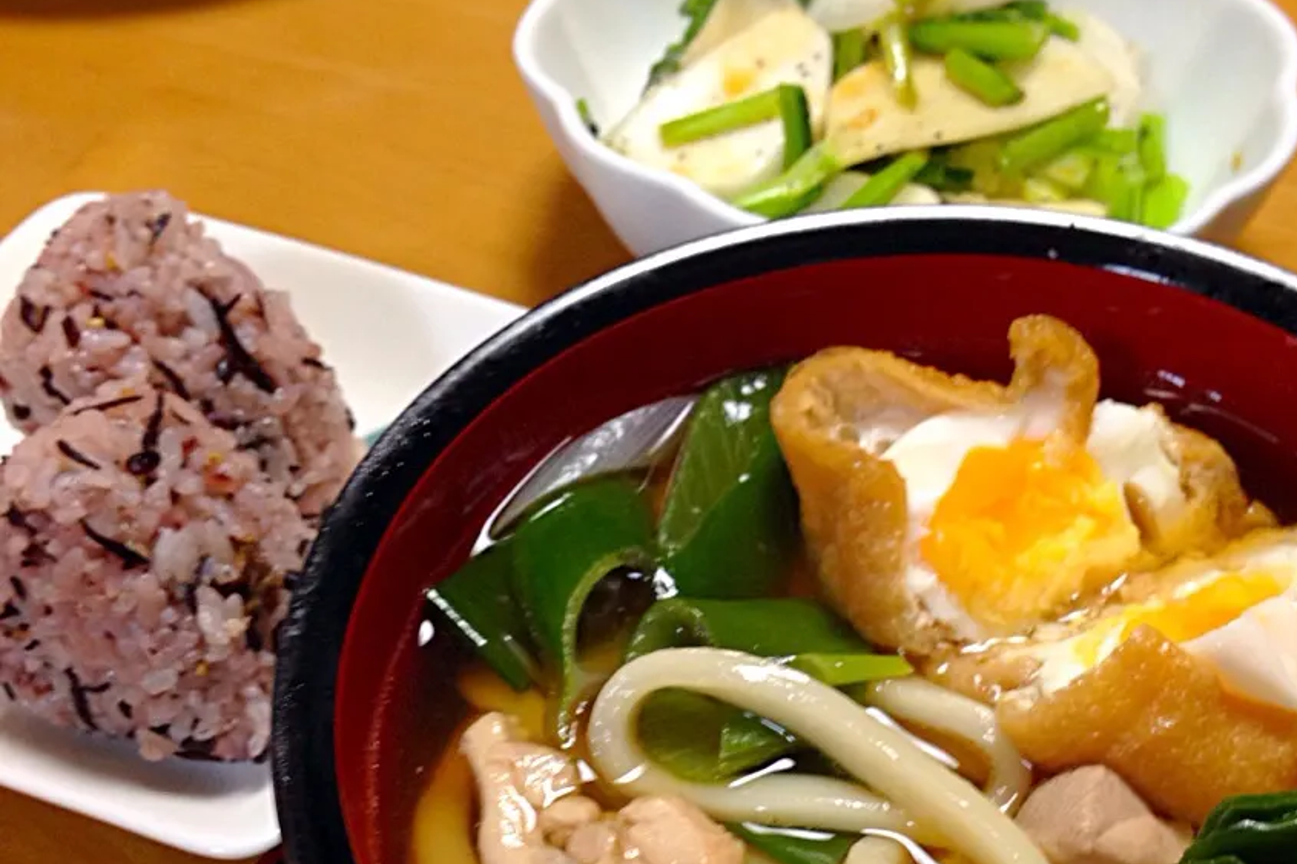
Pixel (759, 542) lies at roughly 0.310 meters from the camera.
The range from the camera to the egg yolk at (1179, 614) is 0.292 meters.
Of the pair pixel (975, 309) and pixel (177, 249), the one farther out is pixel (177, 249).
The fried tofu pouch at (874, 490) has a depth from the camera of 0.297 meters.
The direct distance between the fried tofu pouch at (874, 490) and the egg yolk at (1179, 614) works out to 0.044 meters.
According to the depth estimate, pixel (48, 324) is 0.347 meters from the camera.
